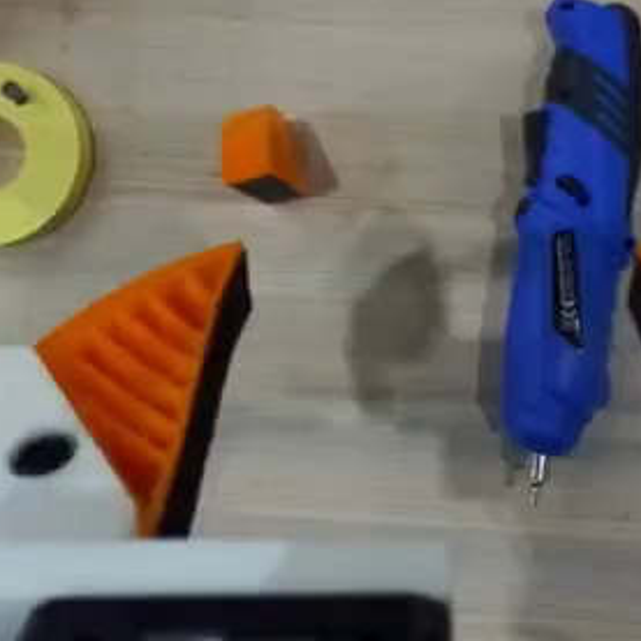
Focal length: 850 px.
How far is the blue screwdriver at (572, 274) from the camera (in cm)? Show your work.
Real span ≈ 20.4 cm
Endpoints: (558, 454), (594, 4)
Apparent span = √((594 − 558)² + (454 − 4)²) = 451 px
Distance = focal length × real span / apparent span = 850 × 20.4 / 451 = 38.4 cm
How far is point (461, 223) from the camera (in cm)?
41.9
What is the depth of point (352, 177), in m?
0.42
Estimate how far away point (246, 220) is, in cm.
42.0
